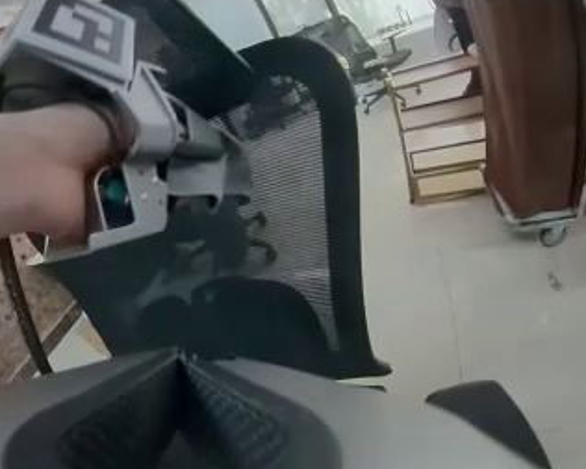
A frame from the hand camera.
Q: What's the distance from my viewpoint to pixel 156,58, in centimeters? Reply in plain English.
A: The distance from the camera to pixel 156,58 is 20.2 cm.
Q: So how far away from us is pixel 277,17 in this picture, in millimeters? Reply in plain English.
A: Measured from the camera, pixel 277,17 is 3044 mm away.
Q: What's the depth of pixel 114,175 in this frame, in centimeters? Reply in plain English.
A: Pixel 114,175 has a depth from the camera of 13.9 cm.
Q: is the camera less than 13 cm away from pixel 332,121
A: no
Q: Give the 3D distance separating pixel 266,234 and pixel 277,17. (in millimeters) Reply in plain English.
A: Pixel 266,234 and pixel 277,17 sit about 3825 mm from each other.
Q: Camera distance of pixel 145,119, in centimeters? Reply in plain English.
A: Pixel 145,119 appears at a camera distance of 13.2 cm.
